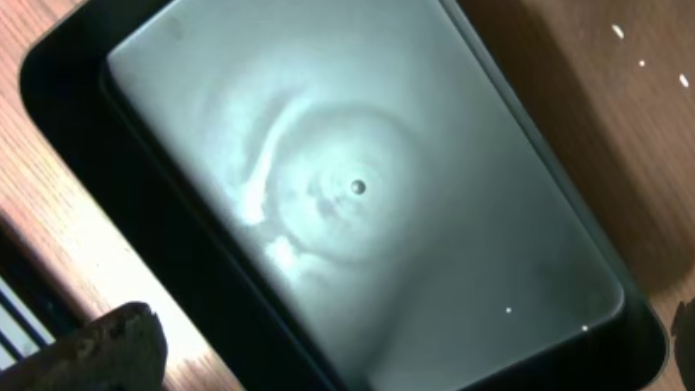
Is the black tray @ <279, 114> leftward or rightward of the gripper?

left

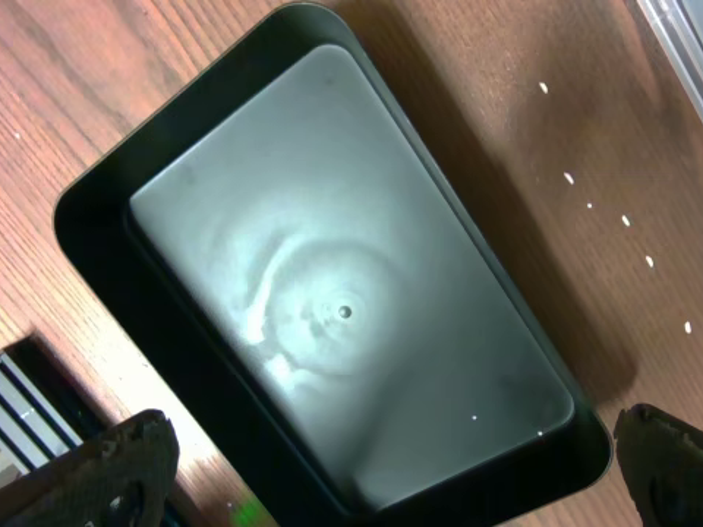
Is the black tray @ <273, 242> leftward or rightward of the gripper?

left

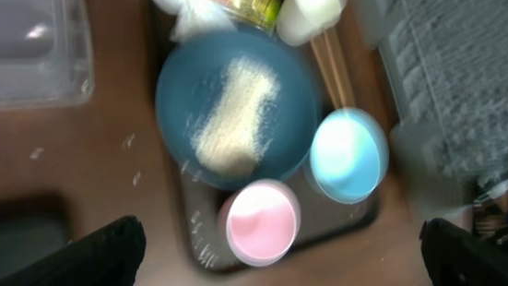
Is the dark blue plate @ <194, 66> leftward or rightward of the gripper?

left

